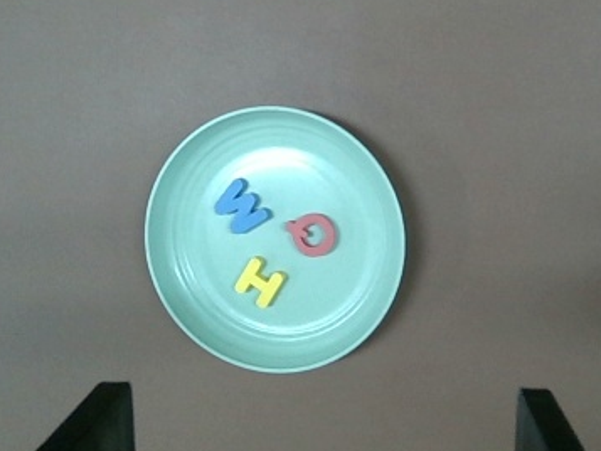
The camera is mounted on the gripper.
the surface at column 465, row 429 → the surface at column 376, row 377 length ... 8 cm
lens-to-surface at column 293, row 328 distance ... 52 cm
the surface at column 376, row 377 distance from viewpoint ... 52 cm
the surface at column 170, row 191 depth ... 51 cm
